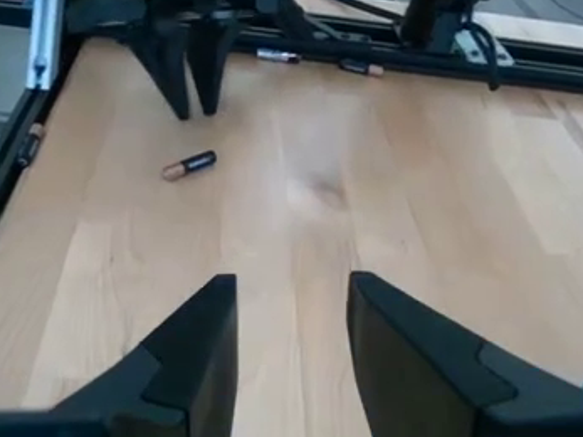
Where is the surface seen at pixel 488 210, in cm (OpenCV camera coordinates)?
(15.1, -0.6, 44.0)

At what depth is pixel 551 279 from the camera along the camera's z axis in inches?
15.53

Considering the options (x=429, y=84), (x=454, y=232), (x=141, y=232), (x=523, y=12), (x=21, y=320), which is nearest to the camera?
(x=21, y=320)

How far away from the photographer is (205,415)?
64mm

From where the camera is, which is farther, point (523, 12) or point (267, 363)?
point (523, 12)

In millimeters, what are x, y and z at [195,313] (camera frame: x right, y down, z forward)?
(-15, 15, 84)

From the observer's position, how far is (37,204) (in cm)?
35.9

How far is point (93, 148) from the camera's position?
0.411 meters

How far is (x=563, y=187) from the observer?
48.2 centimetres

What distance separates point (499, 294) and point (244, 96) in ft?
0.895

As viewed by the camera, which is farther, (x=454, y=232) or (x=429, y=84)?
(x=429, y=84)

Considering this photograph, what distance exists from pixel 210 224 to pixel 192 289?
60mm

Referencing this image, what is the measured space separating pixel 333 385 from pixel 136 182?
0.656 feet

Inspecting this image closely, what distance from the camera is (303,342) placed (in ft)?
1.042

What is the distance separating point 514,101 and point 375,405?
0.554 meters

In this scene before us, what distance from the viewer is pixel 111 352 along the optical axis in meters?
0.289

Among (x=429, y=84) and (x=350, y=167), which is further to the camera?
(x=429, y=84)

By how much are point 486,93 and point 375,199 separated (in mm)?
238

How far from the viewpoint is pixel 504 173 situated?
0.481 metres

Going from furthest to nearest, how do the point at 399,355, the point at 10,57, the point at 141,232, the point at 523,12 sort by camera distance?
the point at 523,12 > the point at 10,57 > the point at 141,232 > the point at 399,355

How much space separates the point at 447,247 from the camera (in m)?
0.400

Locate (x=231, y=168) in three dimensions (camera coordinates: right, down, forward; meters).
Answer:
(-0.047, -0.038, 0.421)

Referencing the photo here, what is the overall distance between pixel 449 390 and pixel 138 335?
0.844 ft
